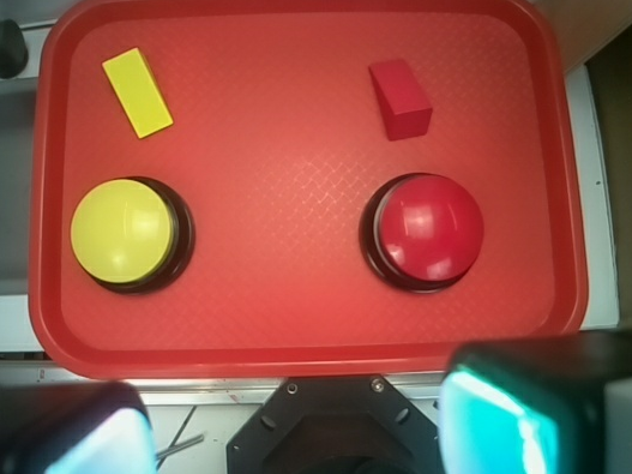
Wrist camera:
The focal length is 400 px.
* **the spot at 54,223 range from camera:** 28.9 centimeters.
* **camera-to-red button distance:** 27.2 centimeters.
* **the yellow button camera distance:** 26.0 centimeters.
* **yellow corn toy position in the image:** Yellow corn toy not visible.
* **the spot at 411,123 depth estimate:** 30.2 centimeters.
